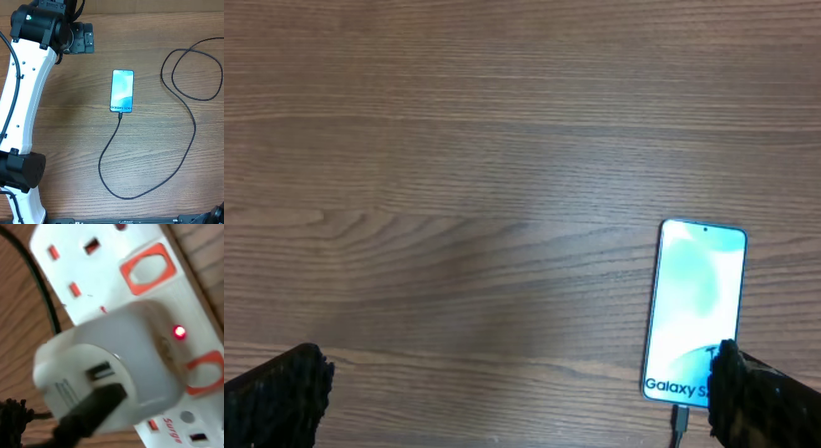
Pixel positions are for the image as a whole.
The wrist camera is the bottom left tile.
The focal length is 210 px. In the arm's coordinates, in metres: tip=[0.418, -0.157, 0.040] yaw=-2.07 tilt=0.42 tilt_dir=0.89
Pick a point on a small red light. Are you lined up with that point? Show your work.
Small red light: pixel (180, 332)
Spot straight below the gripper: (128, 412)
Offset right in the picture ≈ 0.016 m
Offset up in the picture ≈ 0.034 m
Picture right, in the arm's axes = (cos(yaw), sin(yaw)) = (cos(-2.07), sin(-2.07)) = (-0.479, -0.878)
Picture up, in the arm's axes = (-sin(yaw), cos(yaw)) = (0.878, -0.479)
Move = offset right * picture right + offset up * picture up = 0.016 * (-0.479, -0.878) + 0.034 * (0.878, -0.479) = (0.022, -0.030) m
Target = tip + move = (0.418, -0.157) + (0.022, -0.030) = (0.440, -0.187) m
Length of the move = sqrt(0.022^2 + (-0.030)^2) = 0.037 m
Lined up (within 0.02 m)? 0.037 >= 0.02, so no
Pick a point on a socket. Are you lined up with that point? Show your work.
Socket: pixel (208, 316)
Spot straight below the gripper: (128, 412)
Offset right in the picture ≈ 0.026 m
Offset up in the picture ≈ 0.039 m
Picture right, in the arm's axes = (cos(yaw), sin(yaw)) = (cos(-2.07), sin(-2.07)) = (-0.479, -0.878)
Picture up, in the arm's axes = (-sin(yaw), cos(yaw)) = (0.878, -0.479)
Move = offset right * picture right + offset up * picture up = 0.026 * (-0.479, -0.878) + 0.039 * (0.878, -0.479) = (0.022, -0.042) m
Target = tip + move = (0.418, -0.157) + (0.022, -0.042) = (0.440, -0.199) m
Length of the move = sqrt(0.022^2 + (-0.042)^2) = 0.047 m
Lined up (within 0.02 m)? 0.047 >= 0.02, so no
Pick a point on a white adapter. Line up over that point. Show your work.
White adapter: pixel (117, 365)
Spot straight below the gripper: (128, 412)
Offset right in the picture ≈ 0.002 m
Offset up in the picture ≈ 0.030 m
Picture right, in the arm's axes = (cos(yaw), sin(yaw)) = (cos(-2.07), sin(-2.07)) = (-0.479, -0.878)
Picture up, in the arm's axes = (-sin(yaw), cos(yaw)) = (0.878, -0.479)
Move = offset right * picture right + offset up * picture up = 0.002 * (-0.479, -0.878) + 0.030 * (0.878, -0.479) = (0.025, -0.016) m
Target = tip + move = (0.418, -0.157) + (0.025, -0.016) = (0.443, -0.173) m
Length of the move = sqrt(0.025^2 + (-0.016)^2) = 0.030 m
Lined up to begin with (within 0.02 m)? 0.030 >= 0.02, so no
